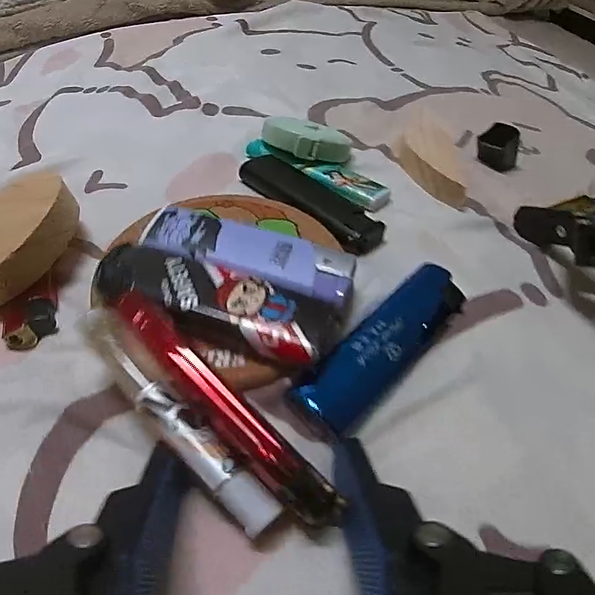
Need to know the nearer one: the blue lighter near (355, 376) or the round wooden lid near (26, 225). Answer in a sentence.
The blue lighter is in front.
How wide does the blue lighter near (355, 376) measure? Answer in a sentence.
I'd say 21 millimeters.
